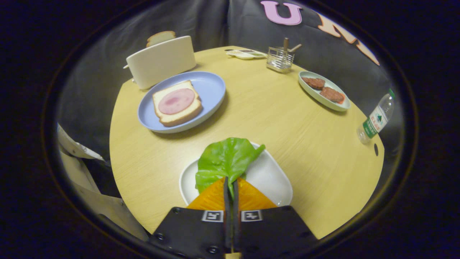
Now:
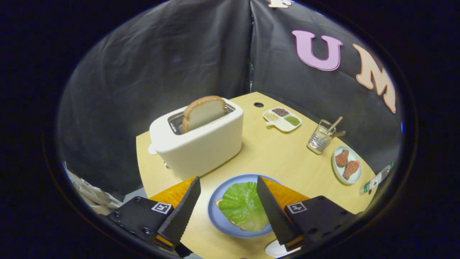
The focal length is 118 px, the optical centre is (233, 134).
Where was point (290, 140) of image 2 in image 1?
[249, 65]
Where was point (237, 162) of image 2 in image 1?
hidden
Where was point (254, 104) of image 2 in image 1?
[225, 50]
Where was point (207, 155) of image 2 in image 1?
[159, 64]
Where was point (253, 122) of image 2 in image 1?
[217, 59]
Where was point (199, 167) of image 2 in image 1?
[153, 76]
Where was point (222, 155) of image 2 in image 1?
[174, 68]
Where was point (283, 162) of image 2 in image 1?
[233, 75]
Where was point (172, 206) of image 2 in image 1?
on the gripper
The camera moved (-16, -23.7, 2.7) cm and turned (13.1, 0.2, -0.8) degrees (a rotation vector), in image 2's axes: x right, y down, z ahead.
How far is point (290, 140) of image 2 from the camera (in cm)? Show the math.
Same point in image 1: (249, 65)
Lens distortion: too large to triangulate
Estimated depth: about 42.2 cm
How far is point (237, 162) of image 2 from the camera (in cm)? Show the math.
Same point in image 1: hidden, so can't triangulate
Estimated depth: about 35.2 cm
